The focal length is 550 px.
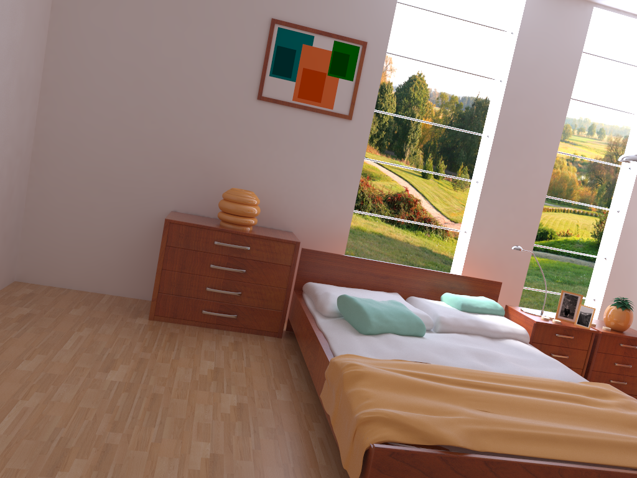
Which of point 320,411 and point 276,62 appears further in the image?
point 276,62

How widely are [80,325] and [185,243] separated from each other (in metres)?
0.72

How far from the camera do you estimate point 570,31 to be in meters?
3.88

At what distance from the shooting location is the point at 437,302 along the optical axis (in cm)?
354

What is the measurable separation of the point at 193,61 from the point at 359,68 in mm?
1079

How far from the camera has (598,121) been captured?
19.2 feet

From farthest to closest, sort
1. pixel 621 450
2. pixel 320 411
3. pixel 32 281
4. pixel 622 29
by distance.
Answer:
1. pixel 622 29
2. pixel 32 281
3. pixel 320 411
4. pixel 621 450

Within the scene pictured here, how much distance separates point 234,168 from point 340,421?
81.7 inches

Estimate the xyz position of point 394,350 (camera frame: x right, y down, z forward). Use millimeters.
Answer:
(364, 530, 2632)

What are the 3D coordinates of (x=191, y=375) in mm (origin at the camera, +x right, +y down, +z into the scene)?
(-607, 651, 2631)

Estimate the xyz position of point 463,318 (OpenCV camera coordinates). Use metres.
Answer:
(0.86, 0.47, 3.25)

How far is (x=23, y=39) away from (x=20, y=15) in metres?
0.13

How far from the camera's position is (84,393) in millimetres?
2247

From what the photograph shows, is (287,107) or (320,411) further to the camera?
(287,107)

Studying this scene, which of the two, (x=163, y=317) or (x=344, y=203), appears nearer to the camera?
(x=163, y=317)

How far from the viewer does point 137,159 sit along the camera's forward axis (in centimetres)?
353

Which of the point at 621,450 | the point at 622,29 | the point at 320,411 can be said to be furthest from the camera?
the point at 622,29

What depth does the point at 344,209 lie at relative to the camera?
381cm

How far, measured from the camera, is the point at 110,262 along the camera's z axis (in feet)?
11.8

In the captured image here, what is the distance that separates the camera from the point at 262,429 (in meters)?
2.25

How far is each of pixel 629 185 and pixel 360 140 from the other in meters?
2.14

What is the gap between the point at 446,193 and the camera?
19.9 feet

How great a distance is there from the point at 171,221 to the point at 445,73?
383 cm
